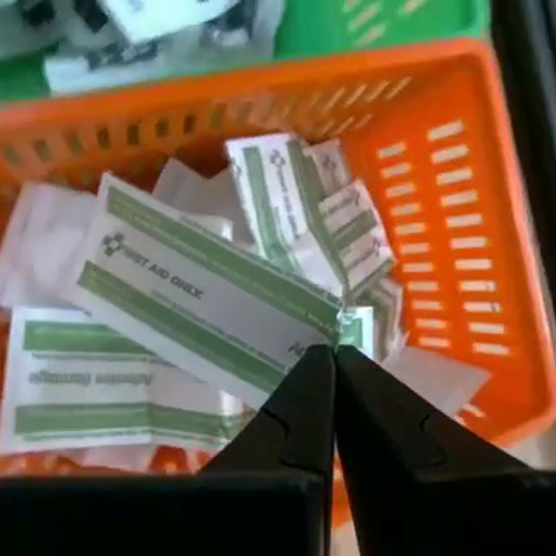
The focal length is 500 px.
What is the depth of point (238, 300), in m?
0.122
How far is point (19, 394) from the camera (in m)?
0.123
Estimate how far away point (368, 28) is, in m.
0.165
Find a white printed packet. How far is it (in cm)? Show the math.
Position in the image: (224, 314)
Edge pixels: (166, 357), (228, 243)
Size in the image = √((228 - 166)² + (357 - 243)²) = 130 px
True size ≈ 3.2 cm
Distance = focal length × true size / size in the image = 500 × 3.2 / 130 = 12.3 cm
